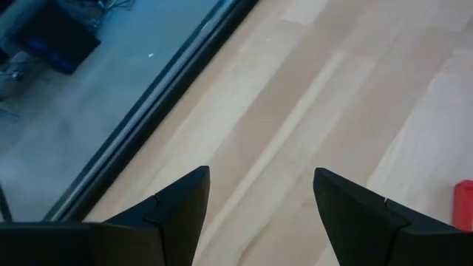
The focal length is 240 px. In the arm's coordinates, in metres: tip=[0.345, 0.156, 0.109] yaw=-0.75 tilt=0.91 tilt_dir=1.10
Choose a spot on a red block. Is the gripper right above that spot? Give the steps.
Red block: at (462, 219)
Where the gripper would land: (298, 220)
Gap right in the picture ≈ 0.108 m
Gap up in the picture ≈ -0.009 m
Picture right, in the arm's axes = (cos(yaw), sin(yaw)) = (cos(-0.75), sin(-0.75)) = (0.732, -0.682)
Picture up, in the arm's axes = (-sin(yaw), cos(yaw)) = (0.682, 0.732)
Move = gap right · picture right + gap up · picture up = 0.108 · (0.732, -0.682) + (-0.009) · (0.682, 0.732) = (0.073, -0.080) m
Goal = tip + move = (0.345, 0.156) + (0.073, -0.080) = (0.418, 0.076) m
Distance to move = √(0.073² + (-0.080)²) = 0.108 m
Lined up (within 0.02 m)? 0.108 ≥ 0.02, so no
